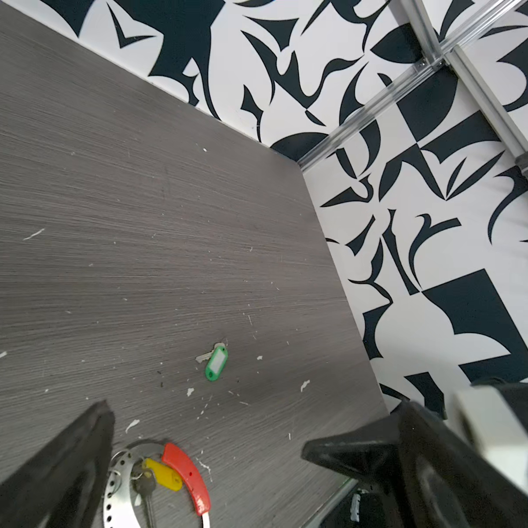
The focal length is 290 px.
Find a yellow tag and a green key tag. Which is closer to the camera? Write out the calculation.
Yellow tag: pixel (167, 477), depth ≈ 30.4 cm
Green key tag: pixel (217, 361), depth ≈ 40.6 cm
Comparison: 30.4 < 40.6
Closer: yellow tag
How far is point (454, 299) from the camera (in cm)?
67.1
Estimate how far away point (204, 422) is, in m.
0.36
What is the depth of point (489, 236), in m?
0.64
